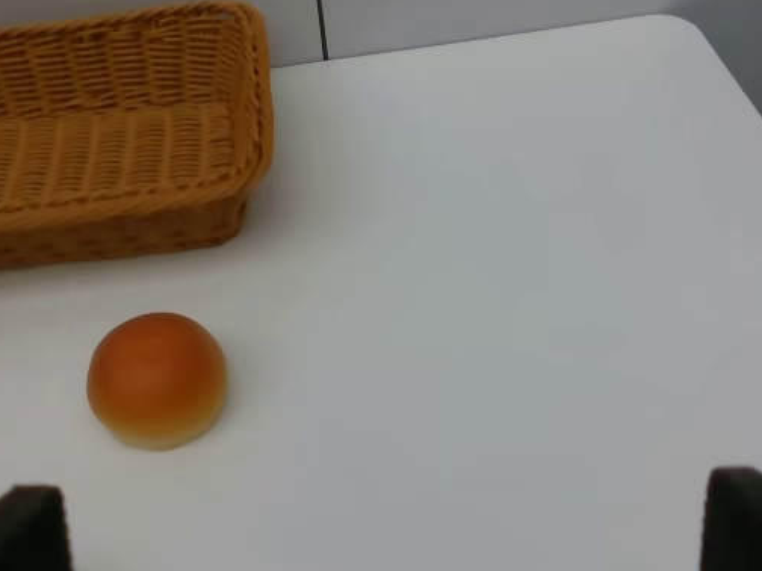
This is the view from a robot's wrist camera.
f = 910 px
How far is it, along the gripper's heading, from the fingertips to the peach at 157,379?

About 10.9 inches

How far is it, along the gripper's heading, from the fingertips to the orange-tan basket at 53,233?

About 15.1 inches

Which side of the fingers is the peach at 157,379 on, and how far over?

Left by 3.7 inches

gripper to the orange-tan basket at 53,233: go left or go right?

Left

